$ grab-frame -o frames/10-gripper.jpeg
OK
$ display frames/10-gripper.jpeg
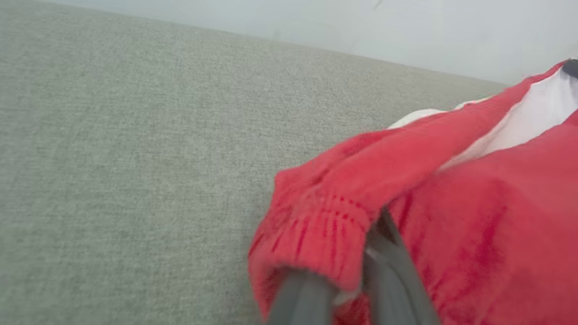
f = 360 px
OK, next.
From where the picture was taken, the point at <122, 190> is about 13.8 cm away.
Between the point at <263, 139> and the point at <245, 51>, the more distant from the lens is the point at <245, 51>.
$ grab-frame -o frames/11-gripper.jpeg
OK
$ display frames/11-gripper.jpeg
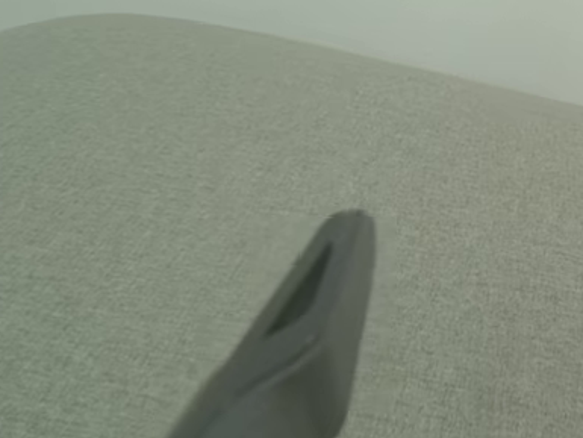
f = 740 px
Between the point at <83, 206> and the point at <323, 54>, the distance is 19.7 cm.
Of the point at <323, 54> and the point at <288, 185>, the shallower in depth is the point at <288, 185>.
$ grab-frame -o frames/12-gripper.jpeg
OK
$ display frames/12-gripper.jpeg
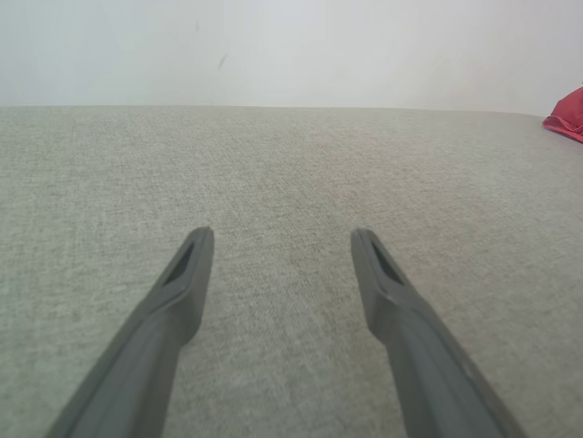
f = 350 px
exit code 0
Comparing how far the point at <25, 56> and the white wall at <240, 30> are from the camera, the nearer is the point at <25, 56>.
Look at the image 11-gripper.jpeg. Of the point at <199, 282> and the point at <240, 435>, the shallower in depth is the point at <240, 435>.
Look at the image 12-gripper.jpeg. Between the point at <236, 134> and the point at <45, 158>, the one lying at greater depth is the point at <236, 134>.
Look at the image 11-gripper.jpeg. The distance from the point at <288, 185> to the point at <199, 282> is 6.7 cm.
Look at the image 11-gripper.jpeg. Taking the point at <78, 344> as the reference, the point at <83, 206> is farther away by 5.9 cm.
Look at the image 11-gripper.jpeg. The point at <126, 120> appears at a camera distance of 37.1 cm.
